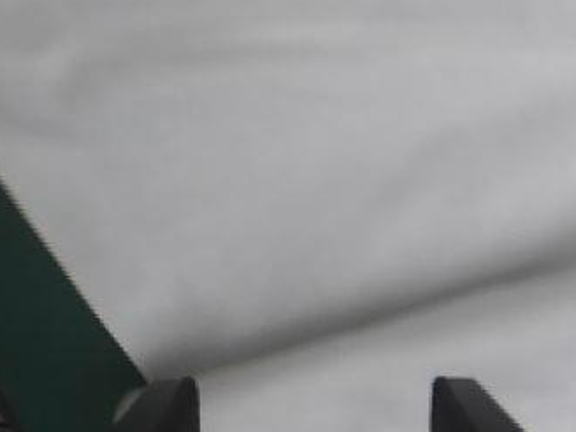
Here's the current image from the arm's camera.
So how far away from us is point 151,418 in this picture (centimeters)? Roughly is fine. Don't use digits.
ten centimetres
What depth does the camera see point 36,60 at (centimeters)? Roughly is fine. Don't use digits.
twenty centimetres
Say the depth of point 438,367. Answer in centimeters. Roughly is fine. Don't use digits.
twenty-one centimetres
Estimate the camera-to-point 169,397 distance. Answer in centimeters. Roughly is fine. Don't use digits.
eleven centimetres
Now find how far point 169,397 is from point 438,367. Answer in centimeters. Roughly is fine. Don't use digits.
twelve centimetres
